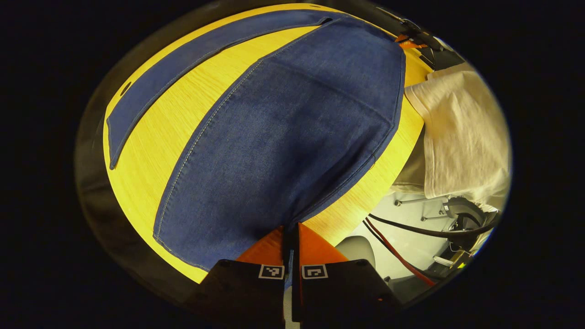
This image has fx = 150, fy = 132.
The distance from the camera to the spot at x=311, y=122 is 14.7 cm.
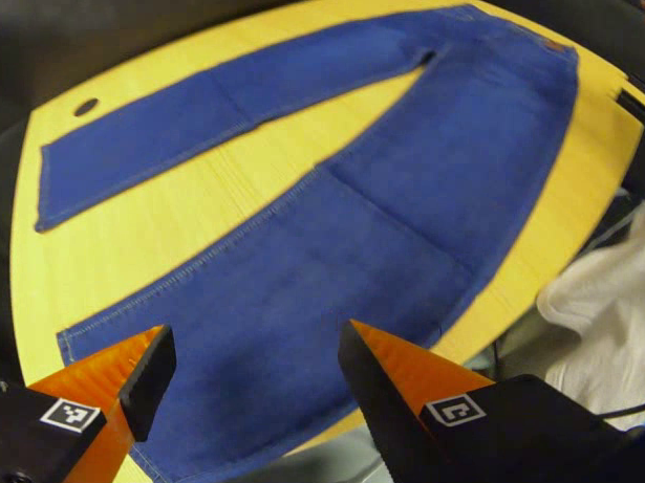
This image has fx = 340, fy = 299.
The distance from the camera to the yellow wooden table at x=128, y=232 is 28.2 cm.
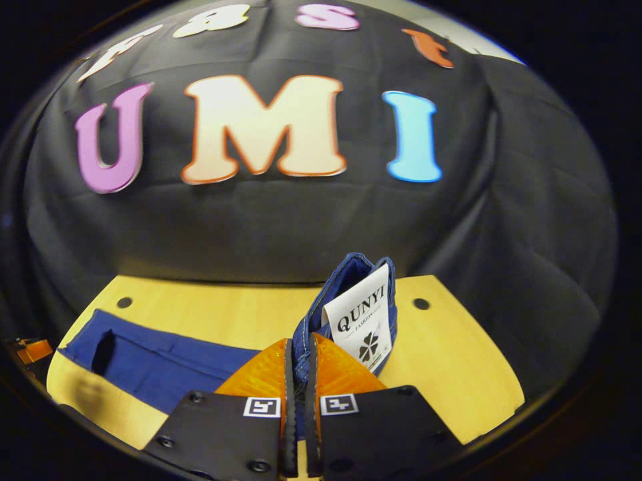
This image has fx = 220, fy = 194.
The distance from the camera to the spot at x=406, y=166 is 52.2 cm.
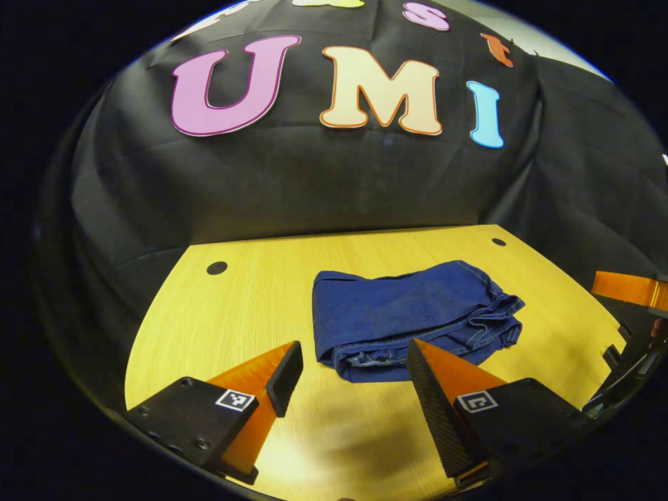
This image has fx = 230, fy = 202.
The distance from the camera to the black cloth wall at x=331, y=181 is 52.4 cm.
